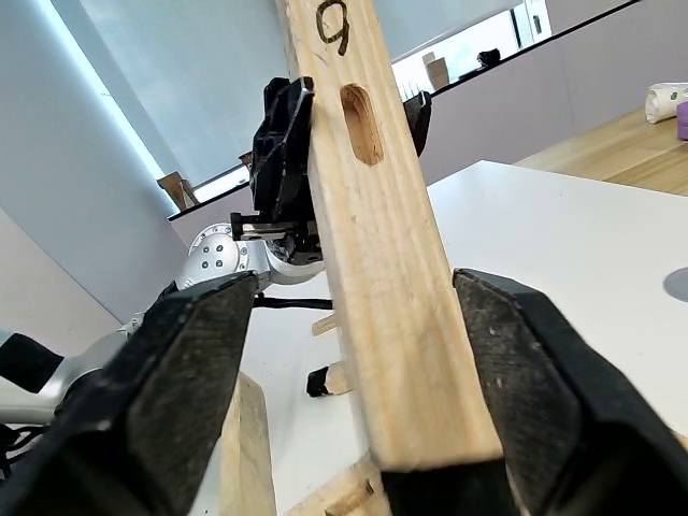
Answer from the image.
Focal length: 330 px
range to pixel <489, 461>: 8.3 cm
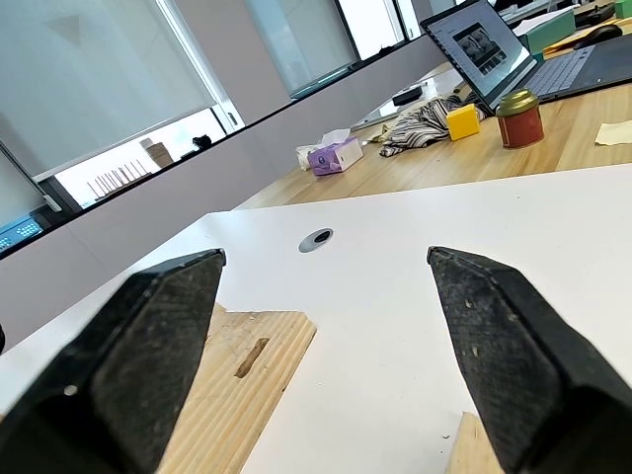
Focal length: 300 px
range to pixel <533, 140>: 41.8 cm
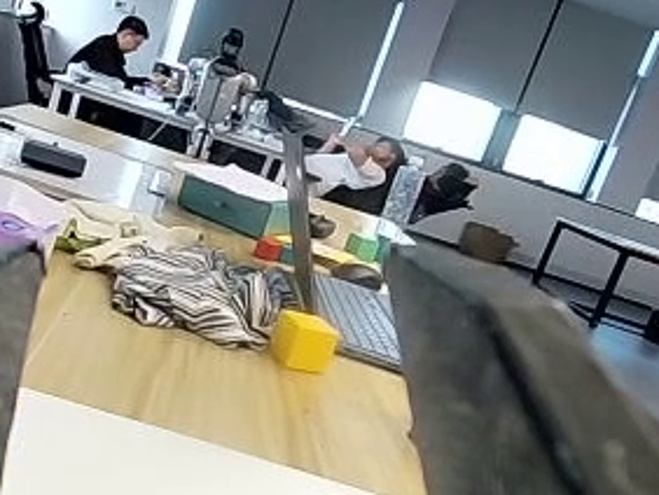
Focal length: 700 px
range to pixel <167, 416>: 51.1 cm
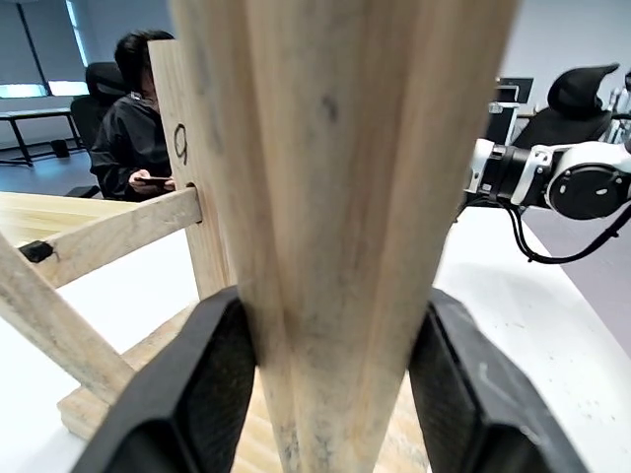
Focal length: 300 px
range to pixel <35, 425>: 21.0 cm
